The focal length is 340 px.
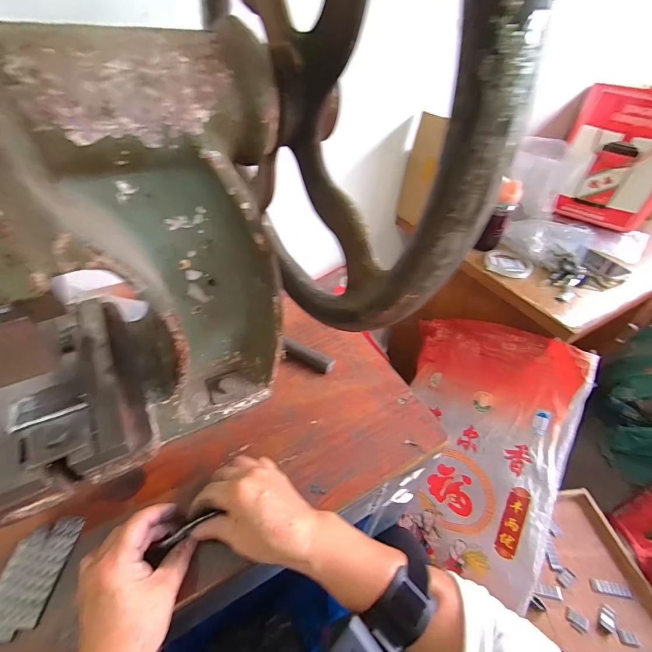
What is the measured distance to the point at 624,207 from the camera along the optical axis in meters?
0.811

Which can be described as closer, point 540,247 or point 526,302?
point 526,302

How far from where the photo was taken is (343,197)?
0.278m

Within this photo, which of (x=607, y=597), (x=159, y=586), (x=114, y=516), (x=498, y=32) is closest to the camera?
(x=498, y=32)

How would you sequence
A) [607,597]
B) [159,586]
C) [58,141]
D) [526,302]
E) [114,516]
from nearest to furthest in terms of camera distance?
1. [58,141]
2. [159,586]
3. [114,516]
4. [526,302]
5. [607,597]

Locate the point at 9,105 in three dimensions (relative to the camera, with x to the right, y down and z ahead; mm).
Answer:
(-170, -118, 182)

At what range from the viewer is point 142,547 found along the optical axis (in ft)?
0.915

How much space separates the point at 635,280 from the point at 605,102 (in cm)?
74.0

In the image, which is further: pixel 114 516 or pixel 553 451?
pixel 553 451

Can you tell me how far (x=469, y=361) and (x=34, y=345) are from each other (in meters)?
0.757

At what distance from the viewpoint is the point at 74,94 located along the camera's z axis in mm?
195

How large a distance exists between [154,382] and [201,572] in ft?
0.601

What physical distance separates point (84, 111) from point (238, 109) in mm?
95

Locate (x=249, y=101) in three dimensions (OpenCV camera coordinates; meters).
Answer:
(-0.054, -0.159, 0.241)

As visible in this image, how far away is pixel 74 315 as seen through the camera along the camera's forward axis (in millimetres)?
392

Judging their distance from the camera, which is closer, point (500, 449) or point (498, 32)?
point (498, 32)

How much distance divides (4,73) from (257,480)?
31.7 centimetres

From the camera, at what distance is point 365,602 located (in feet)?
0.872

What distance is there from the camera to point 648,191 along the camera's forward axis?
0.779 metres

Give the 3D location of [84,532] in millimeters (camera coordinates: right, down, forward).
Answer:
(-228, 195, 321)

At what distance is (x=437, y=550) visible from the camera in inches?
29.48

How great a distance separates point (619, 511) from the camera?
38.37 inches

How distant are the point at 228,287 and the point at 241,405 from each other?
146mm
